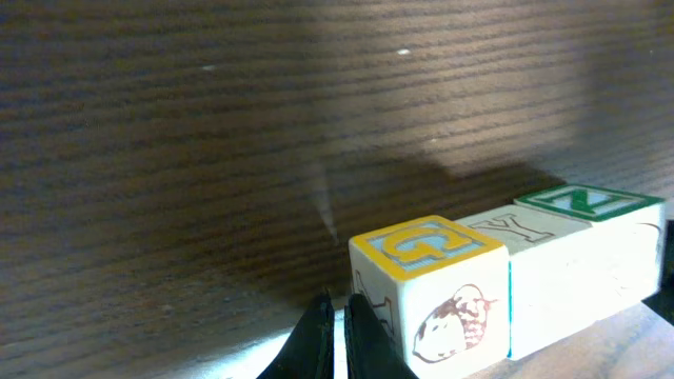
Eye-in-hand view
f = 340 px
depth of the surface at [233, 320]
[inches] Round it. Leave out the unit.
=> 4
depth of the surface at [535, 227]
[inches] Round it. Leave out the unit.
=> 4
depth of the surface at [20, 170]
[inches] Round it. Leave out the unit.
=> 3
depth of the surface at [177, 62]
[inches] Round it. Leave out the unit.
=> 3
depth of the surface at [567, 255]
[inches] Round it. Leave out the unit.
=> 3
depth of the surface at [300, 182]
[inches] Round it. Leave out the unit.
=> 4
